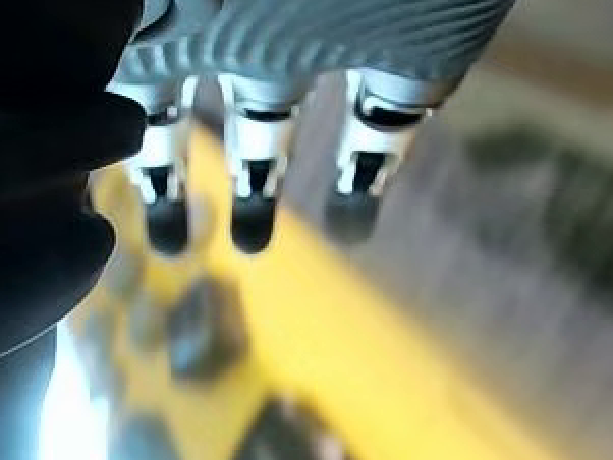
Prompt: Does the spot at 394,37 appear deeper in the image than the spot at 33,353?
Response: Yep.

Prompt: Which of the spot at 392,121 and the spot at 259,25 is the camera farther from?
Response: The spot at 392,121.

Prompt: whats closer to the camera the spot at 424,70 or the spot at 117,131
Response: The spot at 117,131.

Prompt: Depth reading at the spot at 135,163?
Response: 6.2in.

